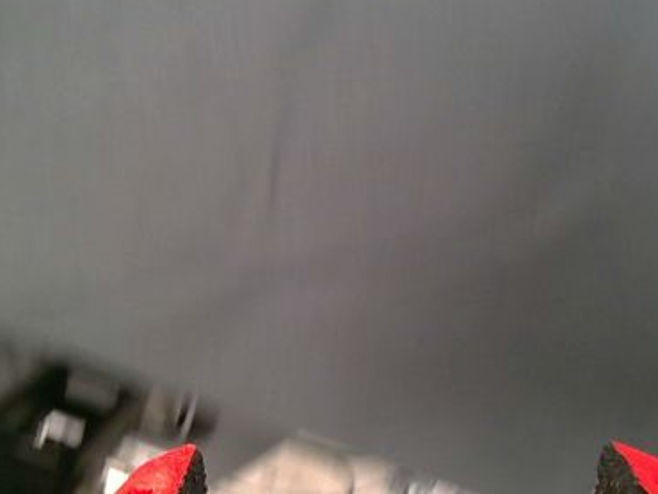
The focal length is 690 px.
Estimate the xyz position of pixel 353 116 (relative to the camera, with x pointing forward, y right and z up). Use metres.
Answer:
(0.207, 0.007, 0.038)

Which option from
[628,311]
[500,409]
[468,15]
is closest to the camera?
[468,15]

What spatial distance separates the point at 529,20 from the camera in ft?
0.630

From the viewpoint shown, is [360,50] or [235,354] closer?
[360,50]

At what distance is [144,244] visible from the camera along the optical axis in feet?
0.752

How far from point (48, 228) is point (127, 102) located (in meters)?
0.053

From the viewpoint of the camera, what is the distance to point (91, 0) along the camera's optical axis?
0.201 meters

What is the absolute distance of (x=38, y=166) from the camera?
222 mm

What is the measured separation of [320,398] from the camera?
24.7cm

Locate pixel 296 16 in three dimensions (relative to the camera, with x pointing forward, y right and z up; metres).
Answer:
(0.198, -0.009, 0.064)

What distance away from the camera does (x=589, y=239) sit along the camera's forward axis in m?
0.212

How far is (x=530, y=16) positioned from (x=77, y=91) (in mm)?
133

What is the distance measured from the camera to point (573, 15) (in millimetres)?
190

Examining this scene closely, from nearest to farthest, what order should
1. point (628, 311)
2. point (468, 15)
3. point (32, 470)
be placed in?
point (468, 15), point (628, 311), point (32, 470)

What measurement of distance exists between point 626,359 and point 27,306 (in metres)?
0.209

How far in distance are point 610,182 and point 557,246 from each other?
2.5 cm

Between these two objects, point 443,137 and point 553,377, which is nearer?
point 443,137

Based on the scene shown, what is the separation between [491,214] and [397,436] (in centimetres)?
9.2

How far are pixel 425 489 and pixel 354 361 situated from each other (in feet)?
0.211

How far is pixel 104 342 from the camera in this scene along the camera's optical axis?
0.246 m

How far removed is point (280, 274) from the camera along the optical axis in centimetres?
22.9

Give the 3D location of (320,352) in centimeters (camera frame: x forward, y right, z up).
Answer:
(24.0, -0.3, -3.7)
